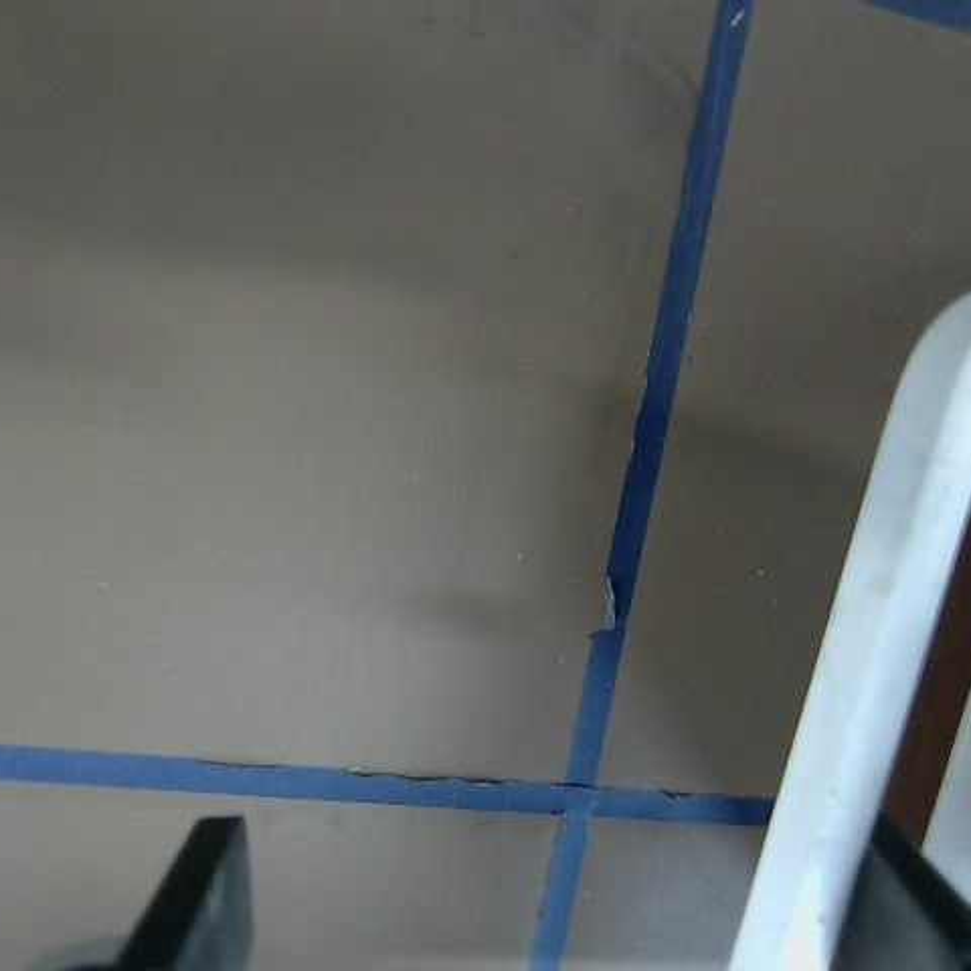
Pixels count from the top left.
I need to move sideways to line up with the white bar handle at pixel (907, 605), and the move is 0.05 metres right.
